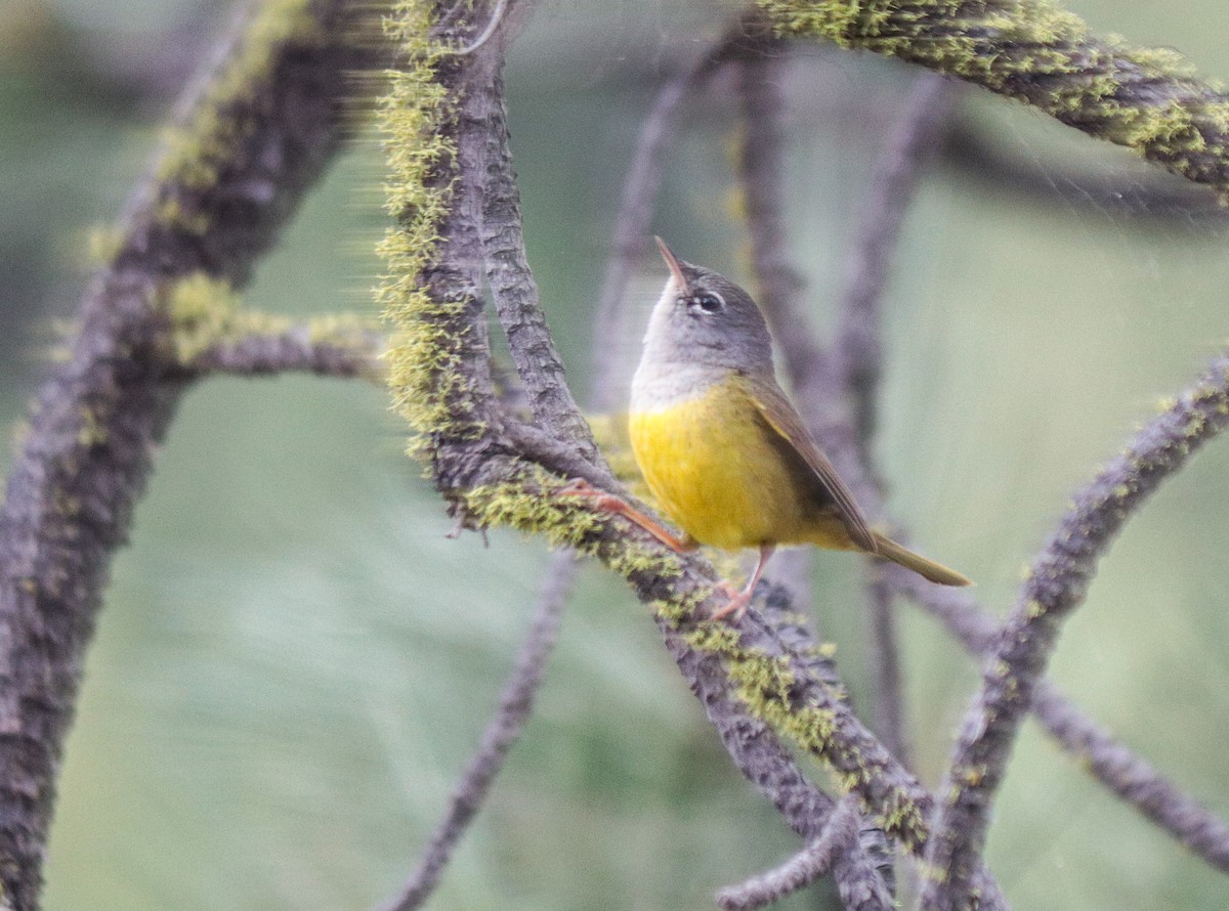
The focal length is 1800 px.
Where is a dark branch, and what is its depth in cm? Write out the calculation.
Location: (522, 290)
Endpoints: (504, 13), (589, 460)
Size in pixels = √((589 - 504)² + (460 - 13)²) = 455 px
Physical size ≈ 9.6 cm
Depth = focal length · physical size / size in pixels = 1800 · 9.6 / 455 = 38.0 cm
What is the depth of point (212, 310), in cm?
59.6
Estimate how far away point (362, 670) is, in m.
0.619
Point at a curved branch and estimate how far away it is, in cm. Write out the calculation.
Location: (645, 194)
Endpoints: (594, 407), (745, 13)
Size in pixels = √((745 - 594)² + (407 - 13)²) = 422 px
Physical size ≈ 12.6 cm
Depth = focal length · physical size / size in pixels = 1800 · 12.6 / 422 = 53.7 cm
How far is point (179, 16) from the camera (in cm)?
79.2
